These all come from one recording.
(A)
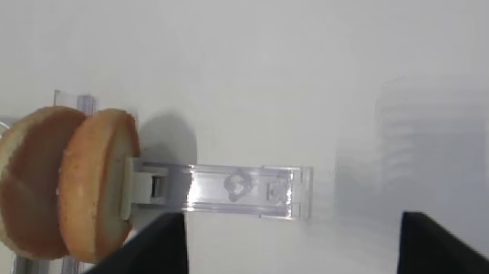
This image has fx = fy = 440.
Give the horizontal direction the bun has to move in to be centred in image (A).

Right

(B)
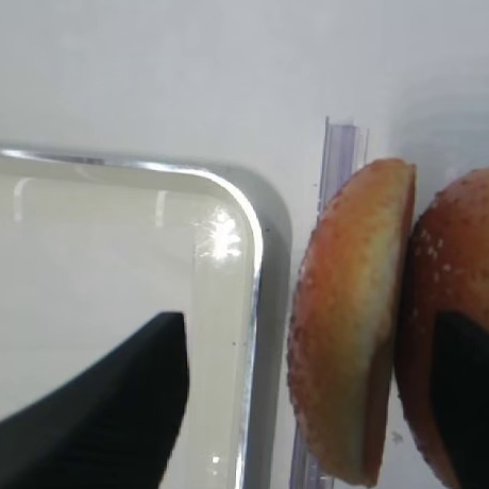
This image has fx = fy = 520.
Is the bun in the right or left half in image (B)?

Right

